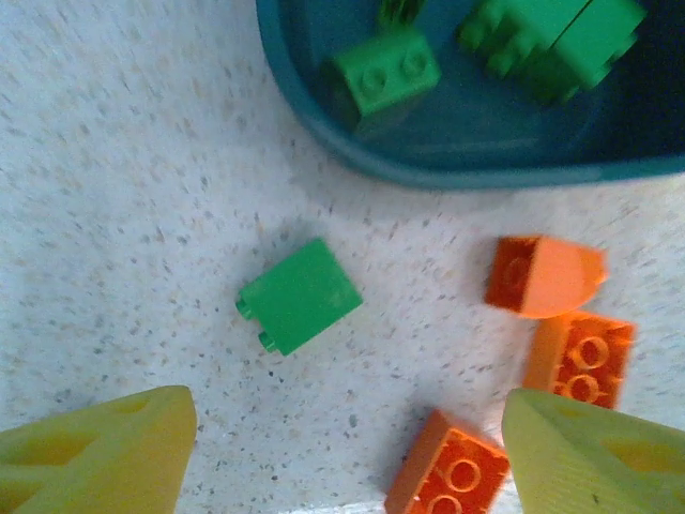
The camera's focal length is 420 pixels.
(1) A tight bounding box around the red-orange lego at (543, 277) must grow to also include the green lego at (305, 293). Which side edge has to be pushed outward, the right or left one?
Solution: left
(2) Between the green lego at (305, 293) and the red-orange lego at (543, 277), which has the larger pixel column number, counting from the image's left edge: the green lego at (305, 293) or the red-orange lego at (543, 277)?
Solution: the red-orange lego
